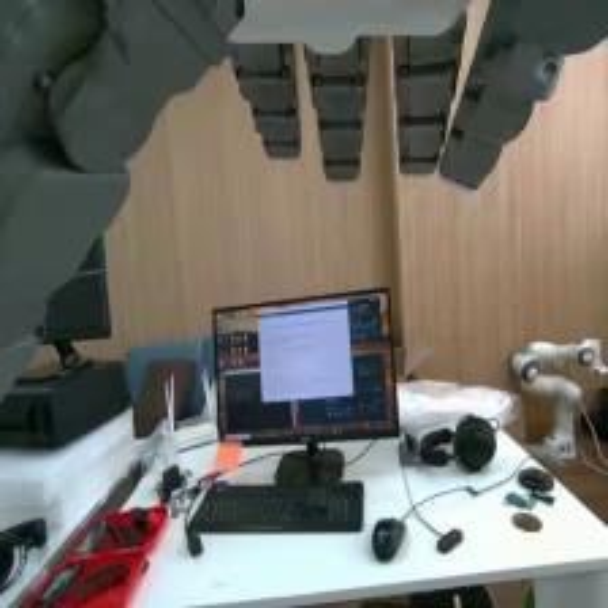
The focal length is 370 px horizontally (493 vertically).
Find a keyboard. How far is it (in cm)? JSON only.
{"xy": [332, 508], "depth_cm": 91.8}
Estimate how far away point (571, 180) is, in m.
2.454
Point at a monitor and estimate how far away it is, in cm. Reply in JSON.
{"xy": [318, 370], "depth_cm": 108.5}
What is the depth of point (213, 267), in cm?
265.4
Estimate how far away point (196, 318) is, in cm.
268.3
